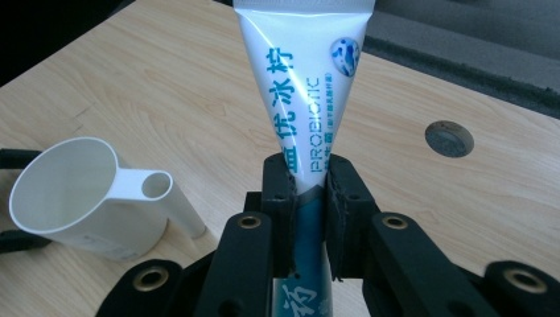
Do you know how wide the mug is? Round it.
7 cm

What distance is the mug from the camera at? Round it.
24 cm

